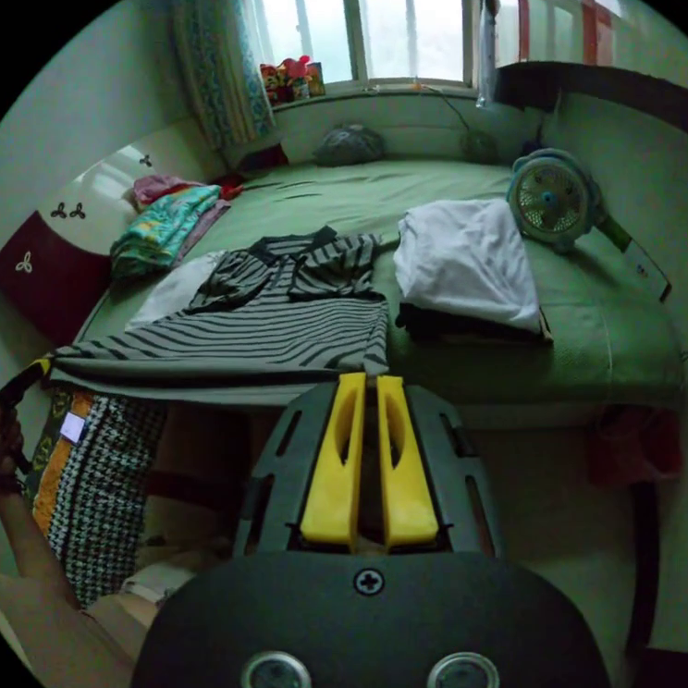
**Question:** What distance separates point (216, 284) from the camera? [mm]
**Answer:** 687 mm

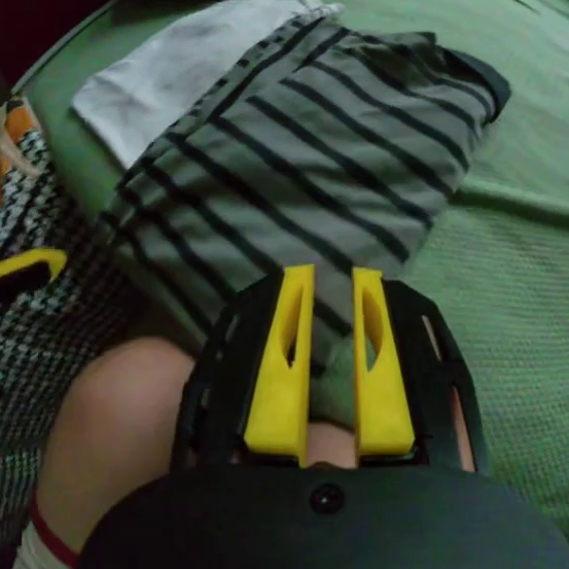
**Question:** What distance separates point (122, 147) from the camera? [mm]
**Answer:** 308 mm

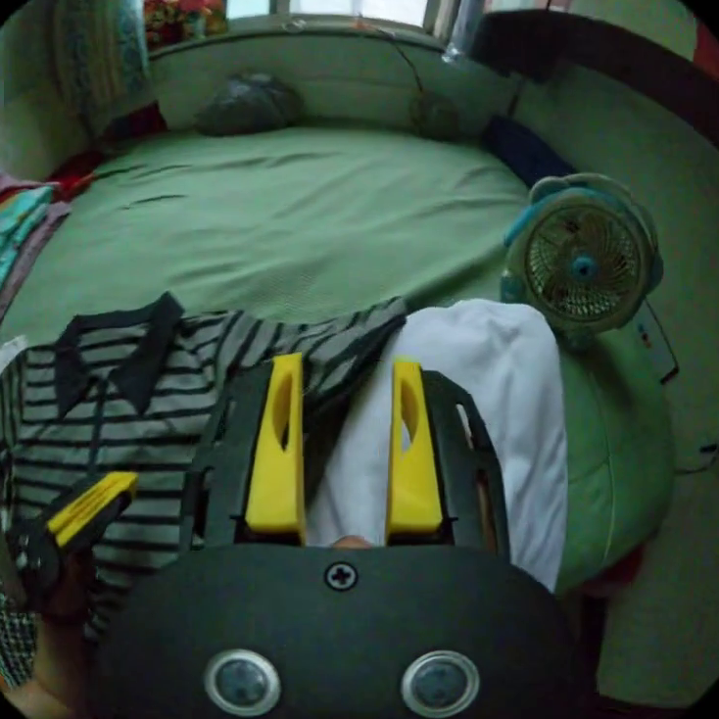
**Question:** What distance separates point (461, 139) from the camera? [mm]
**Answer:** 991 mm

